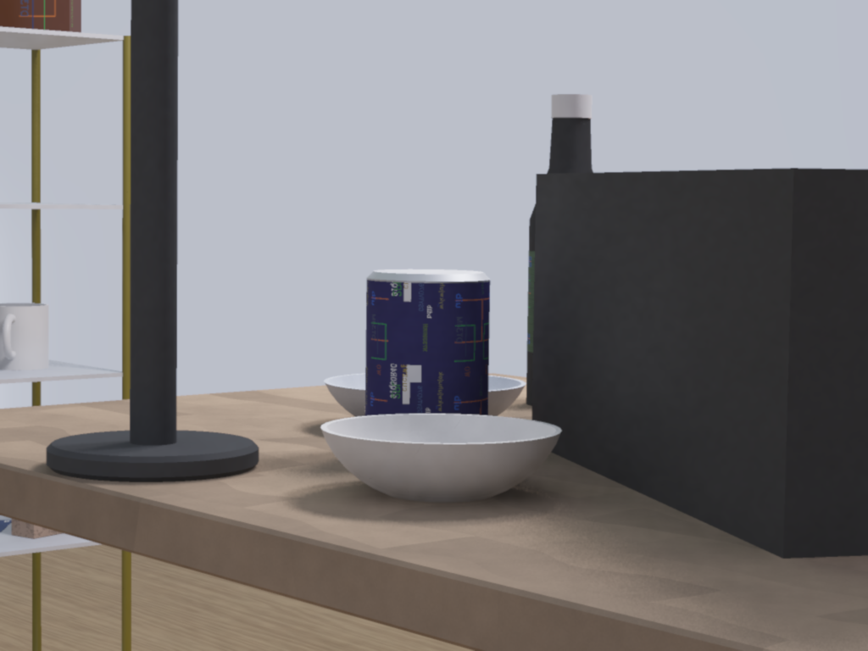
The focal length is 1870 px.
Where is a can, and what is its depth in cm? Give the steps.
Location: (427, 342)
Endpoints: (427, 269), (427, 413)
Apparent size = 413 - 269 = 144 px
True size ≈ 8.3 cm
Depth = focal length · true size / apparent size = 1870 · 8.3 / 144 = 107.8 cm
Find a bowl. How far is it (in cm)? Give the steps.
Location: (441, 462)
Endpoints: (337, 458), (546, 458)
Apparent size = 546 - 337 = 209 px
True size ≈ 10.6 cm
Depth = focal length · true size / apparent size = 1870 · 10.6 / 209 = 94.8 cm
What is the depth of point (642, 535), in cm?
86.9
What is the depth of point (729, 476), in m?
0.876
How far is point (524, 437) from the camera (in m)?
1.014
